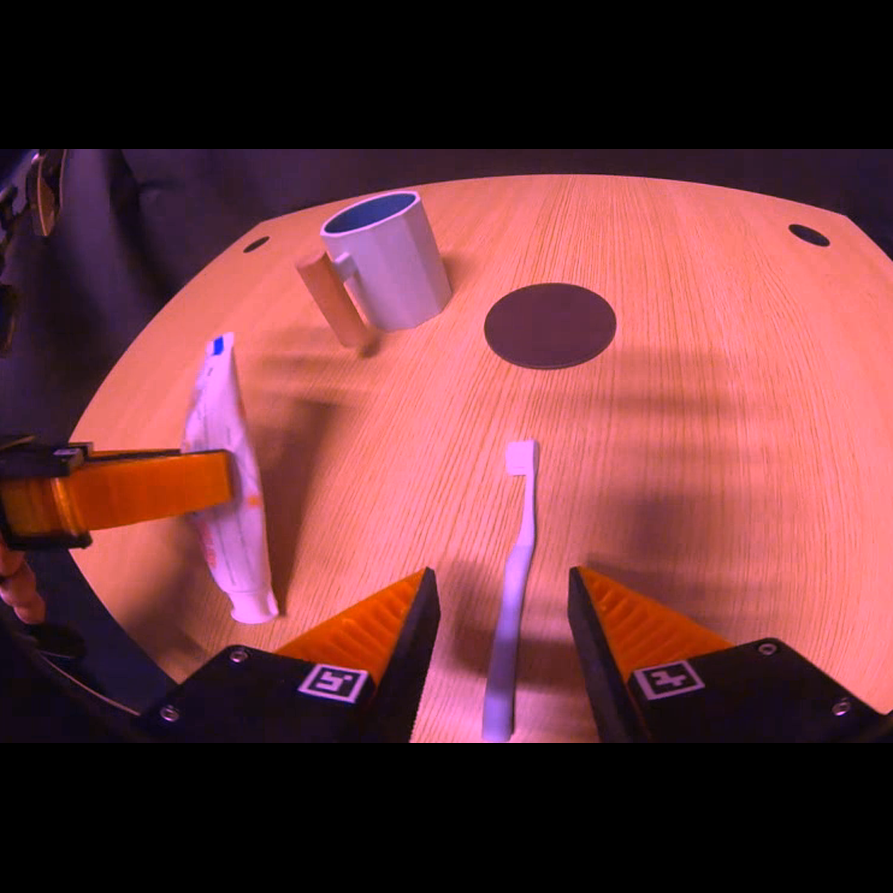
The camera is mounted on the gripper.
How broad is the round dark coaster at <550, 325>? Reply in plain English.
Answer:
I'd put it at 88 millimetres.
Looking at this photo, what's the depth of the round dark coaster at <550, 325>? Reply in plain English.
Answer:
247 millimetres, roughly.
